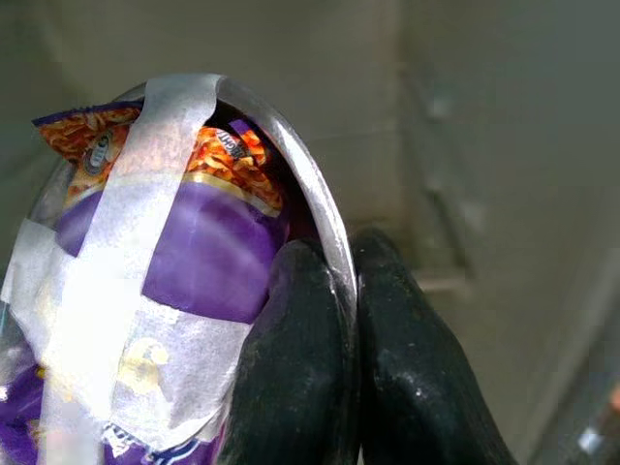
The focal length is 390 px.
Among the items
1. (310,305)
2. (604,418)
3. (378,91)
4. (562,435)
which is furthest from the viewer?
(378,91)

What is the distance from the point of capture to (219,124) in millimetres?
111

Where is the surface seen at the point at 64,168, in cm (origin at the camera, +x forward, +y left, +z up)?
(14.7, 9.3, 2.3)

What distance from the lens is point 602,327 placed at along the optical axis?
129 millimetres

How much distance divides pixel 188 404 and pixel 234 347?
0.019 m

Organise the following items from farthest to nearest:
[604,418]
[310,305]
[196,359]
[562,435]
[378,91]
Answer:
[378,91], [562,435], [604,418], [196,359], [310,305]

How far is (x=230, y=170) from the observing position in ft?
0.347

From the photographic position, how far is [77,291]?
10.6 centimetres

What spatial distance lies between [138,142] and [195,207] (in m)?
0.029

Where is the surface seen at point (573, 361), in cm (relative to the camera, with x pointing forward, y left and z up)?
(15.2, -10.4, -5.2)

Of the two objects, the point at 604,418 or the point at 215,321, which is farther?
the point at 604,418

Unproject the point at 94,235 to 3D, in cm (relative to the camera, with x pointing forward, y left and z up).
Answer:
(10.7, 5.9, -0.2)

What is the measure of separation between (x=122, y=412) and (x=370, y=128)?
1.251 ft

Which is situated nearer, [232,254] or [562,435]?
[232,254]

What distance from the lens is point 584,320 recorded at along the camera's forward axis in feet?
0.454

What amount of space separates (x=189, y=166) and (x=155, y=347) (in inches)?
1.90

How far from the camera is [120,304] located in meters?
0.103

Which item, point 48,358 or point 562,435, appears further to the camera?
point 562,435

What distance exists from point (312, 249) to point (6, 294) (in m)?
0.138

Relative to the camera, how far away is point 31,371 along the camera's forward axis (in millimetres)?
130

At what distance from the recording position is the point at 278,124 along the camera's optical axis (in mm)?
100

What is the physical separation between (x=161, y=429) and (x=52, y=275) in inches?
2.31

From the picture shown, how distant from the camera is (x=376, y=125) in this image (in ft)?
1.402
